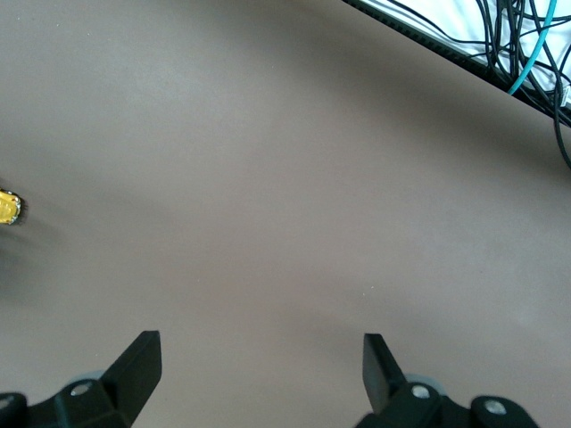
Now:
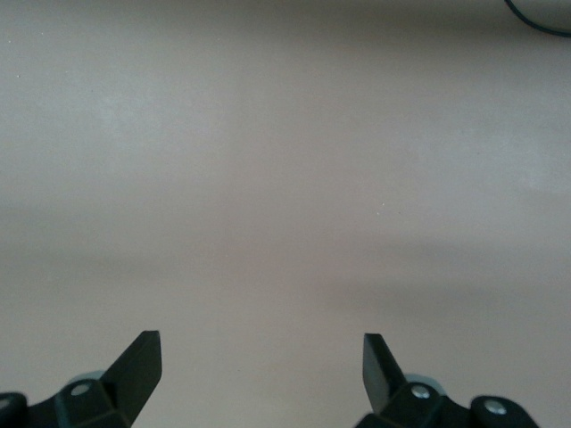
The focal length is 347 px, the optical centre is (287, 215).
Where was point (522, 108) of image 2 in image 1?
[536, 242]
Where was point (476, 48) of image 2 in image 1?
[513, 170]
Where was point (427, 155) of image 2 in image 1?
[431, 254]
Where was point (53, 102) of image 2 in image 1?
[82, 64]
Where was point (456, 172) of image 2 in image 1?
[452, 280]
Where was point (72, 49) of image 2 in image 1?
[123, 21]
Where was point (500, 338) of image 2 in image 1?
out of view
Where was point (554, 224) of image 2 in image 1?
[527, 363]
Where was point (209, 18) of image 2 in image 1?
[269, 43]
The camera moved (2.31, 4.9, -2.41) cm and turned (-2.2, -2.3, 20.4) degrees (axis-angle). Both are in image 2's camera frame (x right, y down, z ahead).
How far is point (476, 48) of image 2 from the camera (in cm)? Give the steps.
Match in image 1: (513, 170)
Lens distortion: small
With the camera's turn undone = (513, 170) rotated by (2.2, 2.3, -20.4) degrees = (502, 74)
Parallax in x = 502 − 476 = 26 px
Pixels from centre = 502 − 287 = 215 px
Depth = (focal length × move right − pixels from centre × move ahead) / parallax = (347 × 2.31 − 215 × (-2.41)) / 26 = (801.57 − (-518.15)) / 26 = 1319.72 / 26 = 50.8 cm
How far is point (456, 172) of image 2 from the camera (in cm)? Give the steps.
Match in image 1: (452, 280)
Lens distortion: small
With the camera's turn undone = (452, 280) rotated by (2.2, 2.3, -20.4) degrees = (479, 203)
Parallax in y = 203 − 172 = 31 px
Pixels from centre = 203 − 215 = -12 px
Depth = (focal length × move down − pixels from centre × move ahead) / parallax = (347 × 4.9 − (-12) × (-2.41)) / 31 = (1700.3 − 28.92) / 31 = 1671.38 / 31 = 53.9 cm
